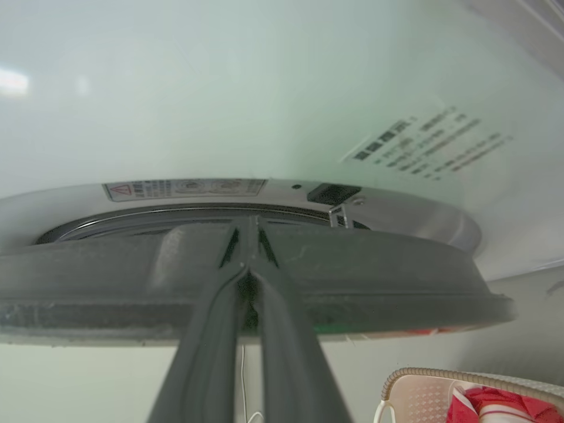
Q: How far does the camera sit from pixel <557, 357>?
A: 17.2 inches.
Q: How big is the depth gap between pixel <486, 64> and pixel <175, 55>?
A: 0.9 inches.
Q: Checking: how far is pixel <445, 30> from my camera right now?
A: 3.2 inches.
Q: How long would a straight line from pixel <557, 357> to pixel <225, 58> be?
A: 23.4 inches.
Q: If I'm looking through this camera, how far away is pixel <362, 15>?
A: 2.7 inches.
Q: How far into the scene is pixel <225, 58>, counting from the camera?
A: 2.9 inches.
